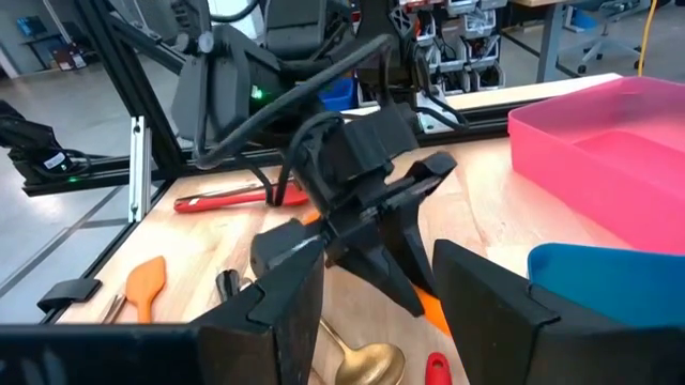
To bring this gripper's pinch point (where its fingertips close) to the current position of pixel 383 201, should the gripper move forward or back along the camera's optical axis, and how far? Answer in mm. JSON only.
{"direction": "forward", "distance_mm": 138}

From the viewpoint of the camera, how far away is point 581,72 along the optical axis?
260.5 cm

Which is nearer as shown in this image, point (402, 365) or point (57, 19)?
point (402, 365)

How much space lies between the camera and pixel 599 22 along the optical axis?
2810 mm

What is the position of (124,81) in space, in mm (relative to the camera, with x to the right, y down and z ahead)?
(-299, -153, 466)

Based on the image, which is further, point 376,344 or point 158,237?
point 158,237

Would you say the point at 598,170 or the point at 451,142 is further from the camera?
the point at 451,142

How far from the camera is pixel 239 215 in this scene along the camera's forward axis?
434mm

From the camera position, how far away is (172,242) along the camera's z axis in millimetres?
412

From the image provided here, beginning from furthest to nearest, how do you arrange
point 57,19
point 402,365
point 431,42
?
point 57,19, point 431,42, point 402,365

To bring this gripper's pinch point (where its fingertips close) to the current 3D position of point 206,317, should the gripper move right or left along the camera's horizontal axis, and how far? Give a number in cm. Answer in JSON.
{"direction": "left", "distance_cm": 3.5}

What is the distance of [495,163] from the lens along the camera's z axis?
0.43m

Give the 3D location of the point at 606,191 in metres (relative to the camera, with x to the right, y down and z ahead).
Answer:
(0.224, -0.002, 0.294)

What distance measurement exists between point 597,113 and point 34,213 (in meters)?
3.12

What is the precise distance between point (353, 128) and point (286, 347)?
160mm

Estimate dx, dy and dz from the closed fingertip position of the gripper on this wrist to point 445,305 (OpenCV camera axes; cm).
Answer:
(1.7, 1.2, -1.4)

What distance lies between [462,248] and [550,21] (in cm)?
242.7

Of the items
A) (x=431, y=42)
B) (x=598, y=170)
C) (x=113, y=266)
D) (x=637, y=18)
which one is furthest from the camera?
(x=637, y=18)

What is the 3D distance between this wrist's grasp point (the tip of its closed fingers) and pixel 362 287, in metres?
0.21

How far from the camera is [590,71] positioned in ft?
8.51

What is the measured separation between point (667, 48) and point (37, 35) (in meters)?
6.97

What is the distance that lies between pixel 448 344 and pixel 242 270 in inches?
8.24

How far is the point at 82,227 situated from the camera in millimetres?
2062

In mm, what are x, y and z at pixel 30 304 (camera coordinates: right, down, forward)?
(-1448, 507, 1580)

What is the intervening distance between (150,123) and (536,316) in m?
0.56

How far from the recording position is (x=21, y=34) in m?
4.64

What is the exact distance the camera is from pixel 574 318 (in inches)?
2.33
